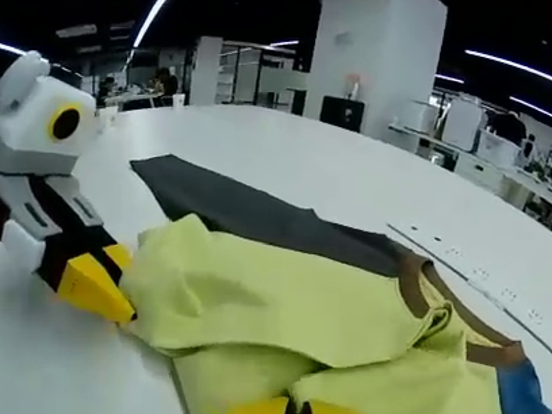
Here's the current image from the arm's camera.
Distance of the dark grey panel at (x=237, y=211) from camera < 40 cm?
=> yes
